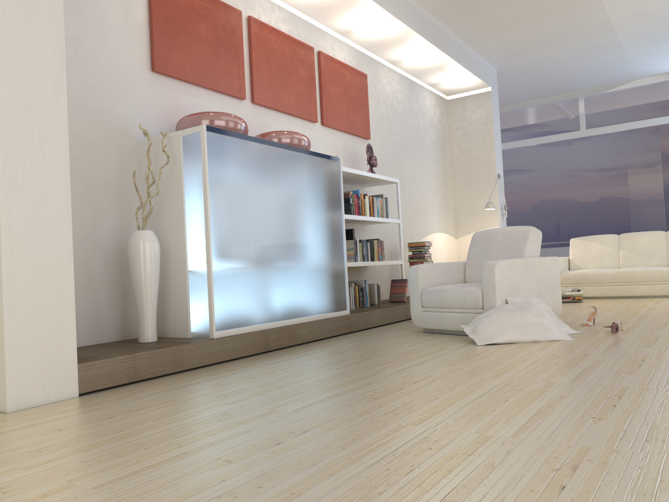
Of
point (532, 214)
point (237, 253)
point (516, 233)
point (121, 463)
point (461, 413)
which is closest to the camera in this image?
point (121, 463)

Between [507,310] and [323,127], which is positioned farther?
[323,127]

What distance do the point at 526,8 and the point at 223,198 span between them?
199 inches

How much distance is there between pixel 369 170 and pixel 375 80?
146cm

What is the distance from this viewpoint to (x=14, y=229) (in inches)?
106

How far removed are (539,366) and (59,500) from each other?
2375mm

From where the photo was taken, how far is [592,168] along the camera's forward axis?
624 inches

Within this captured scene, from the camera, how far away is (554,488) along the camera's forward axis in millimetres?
1431

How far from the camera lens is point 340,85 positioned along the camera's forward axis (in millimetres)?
6468

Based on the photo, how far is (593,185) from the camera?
52.0 ft

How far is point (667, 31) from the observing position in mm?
7928

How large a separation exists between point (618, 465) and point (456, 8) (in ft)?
20.9

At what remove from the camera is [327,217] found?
4932mm

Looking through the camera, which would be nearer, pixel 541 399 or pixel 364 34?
pixel 541 399

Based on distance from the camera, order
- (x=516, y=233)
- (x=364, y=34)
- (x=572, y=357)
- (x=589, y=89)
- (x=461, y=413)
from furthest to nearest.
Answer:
(x=589, y=89) → (x=364, y=34) → (x=516, y=233) → (x=572, y=357) → (x=461, y=413)

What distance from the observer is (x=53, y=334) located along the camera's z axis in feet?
9.21

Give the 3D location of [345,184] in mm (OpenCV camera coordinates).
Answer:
(129, -746, 6515)

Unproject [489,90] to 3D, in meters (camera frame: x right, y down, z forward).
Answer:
(2.37, -2.46, 8.90)

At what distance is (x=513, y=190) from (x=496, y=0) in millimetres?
9397

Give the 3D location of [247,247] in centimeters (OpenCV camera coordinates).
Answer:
(-61, -3, 406)

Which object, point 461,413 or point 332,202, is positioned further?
point 332,202

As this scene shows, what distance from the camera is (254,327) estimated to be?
4071 mm

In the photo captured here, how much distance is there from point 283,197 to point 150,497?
10.2ft
